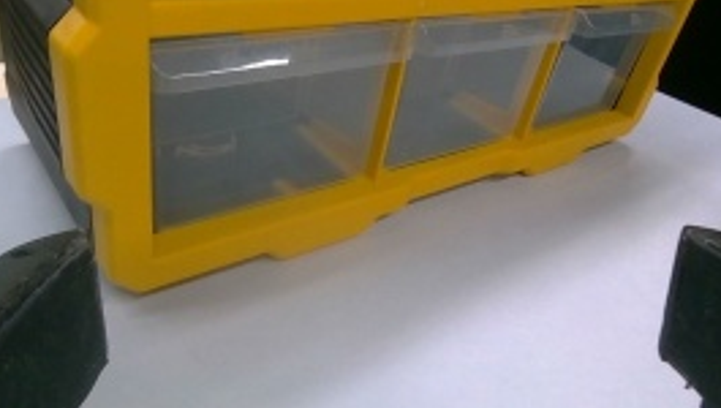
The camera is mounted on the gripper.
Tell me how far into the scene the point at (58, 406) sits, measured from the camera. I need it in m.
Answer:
around 0.074 m
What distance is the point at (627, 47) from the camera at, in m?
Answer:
around 0.406 m
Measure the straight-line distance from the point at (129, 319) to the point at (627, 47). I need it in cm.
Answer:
around 35.7 cm
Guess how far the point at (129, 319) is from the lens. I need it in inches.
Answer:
around 8.9 in
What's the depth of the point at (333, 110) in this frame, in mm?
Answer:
around 267 mm
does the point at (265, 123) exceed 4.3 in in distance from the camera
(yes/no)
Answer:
yes
